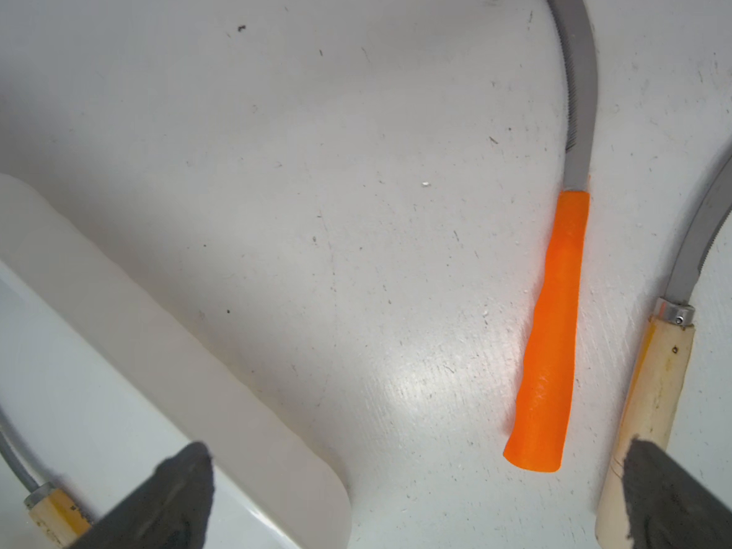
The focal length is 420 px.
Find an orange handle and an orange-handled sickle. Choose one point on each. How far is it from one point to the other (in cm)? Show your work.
Orange handle: pixel (533, 450), depth ≈ 22.0 cm
Orange-handled sickle: pixel (546, 390), depth ≈ 21.4 cm
Offset in the image plane ≈ 3.2 cm
Depth offset = 22.0 − 21.4 = 0.6 cm
Straight-line distance = √(offset in the image plane² + depth offset²) = √(3.2² + 0.6²) = 3.3 cm
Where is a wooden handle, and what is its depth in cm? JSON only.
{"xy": [657, 380], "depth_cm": 20.2}
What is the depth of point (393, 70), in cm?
21.7
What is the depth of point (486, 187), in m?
0.219
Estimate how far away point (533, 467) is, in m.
0.221
